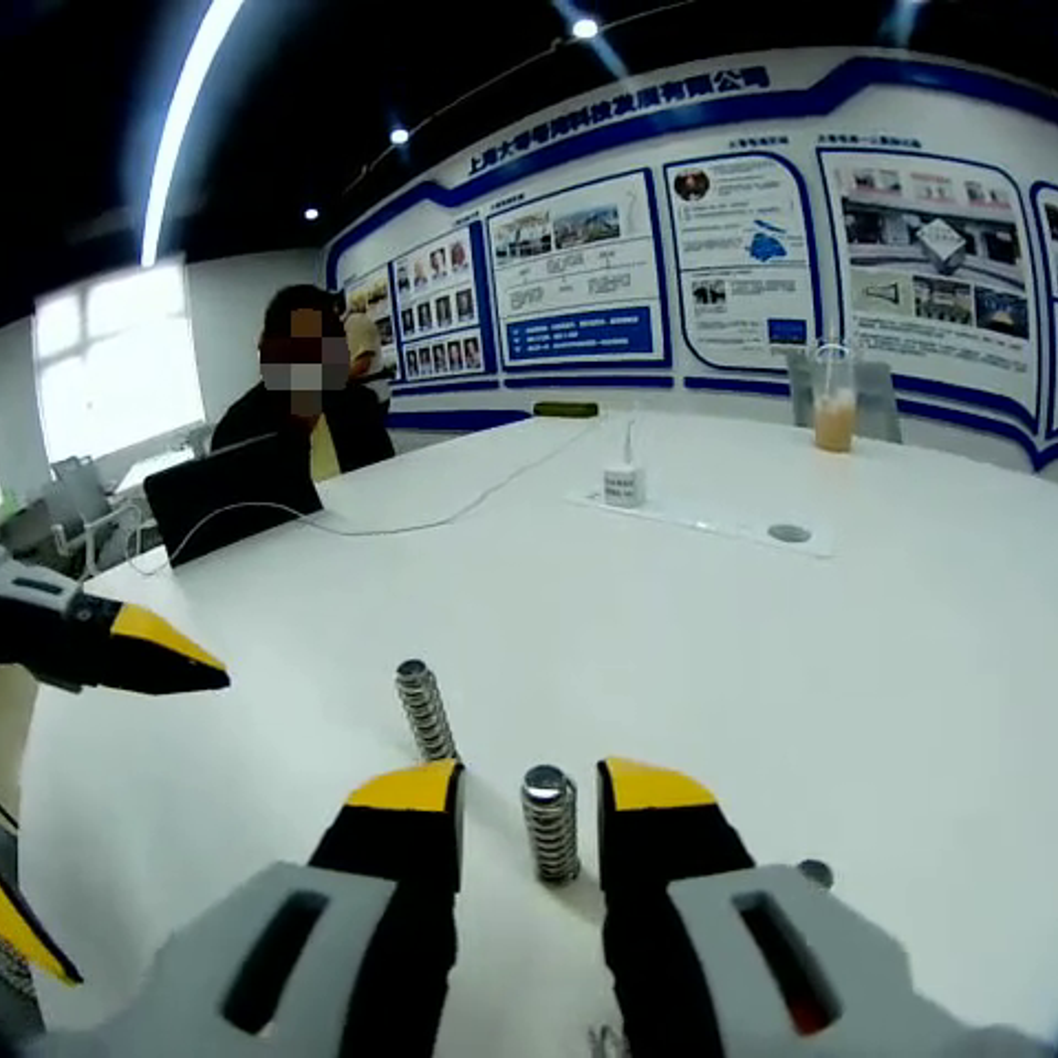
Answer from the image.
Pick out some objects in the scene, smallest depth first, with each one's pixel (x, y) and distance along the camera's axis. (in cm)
1. metal spring: [547, 794], 11.1 cm
2. metal spring: [417, 691], 16.2 cm
3. small white bottle: [624, 483], 44.7 cm
4. black laptop: [210, 503], 47.4 cm
5. clear plastic cup: [834, 364], 57.3 cm
6. gray chair: [876, 413], 122.4 cm

